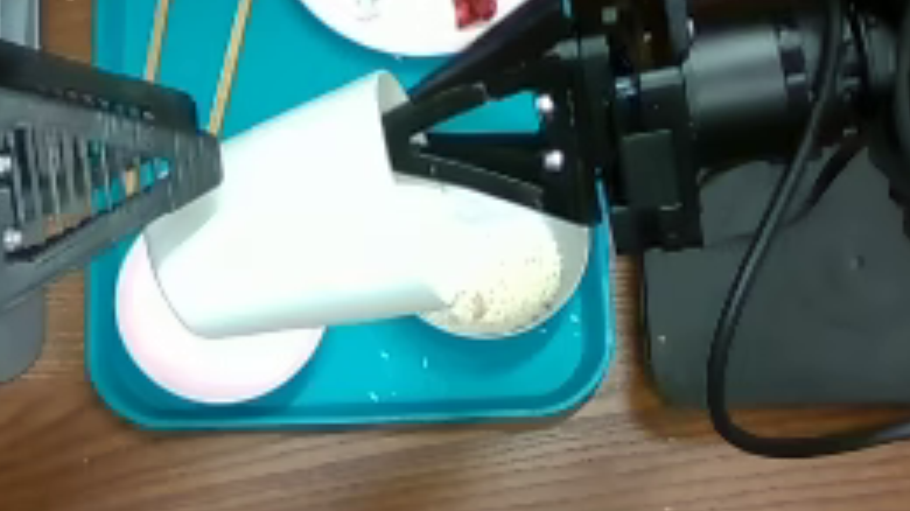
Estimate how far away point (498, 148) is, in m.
0.54
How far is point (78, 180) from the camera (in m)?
0.55
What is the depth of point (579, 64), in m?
0.49
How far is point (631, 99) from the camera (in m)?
0.51
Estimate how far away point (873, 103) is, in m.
0.49
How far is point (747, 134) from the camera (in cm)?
49.7
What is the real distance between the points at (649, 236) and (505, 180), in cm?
5.4
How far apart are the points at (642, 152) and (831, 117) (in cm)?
5.9
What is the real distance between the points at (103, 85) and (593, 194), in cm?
16.9
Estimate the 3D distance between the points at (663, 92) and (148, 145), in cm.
14.8
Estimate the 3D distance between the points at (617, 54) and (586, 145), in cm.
3.2
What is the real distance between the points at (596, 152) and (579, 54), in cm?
3.5
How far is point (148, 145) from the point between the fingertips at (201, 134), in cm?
5.7
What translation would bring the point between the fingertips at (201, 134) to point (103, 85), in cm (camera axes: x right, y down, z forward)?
-3.7, -1.8, 4.0
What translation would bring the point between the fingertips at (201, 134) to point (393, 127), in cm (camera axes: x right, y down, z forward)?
6.1, -0.3, 2.0
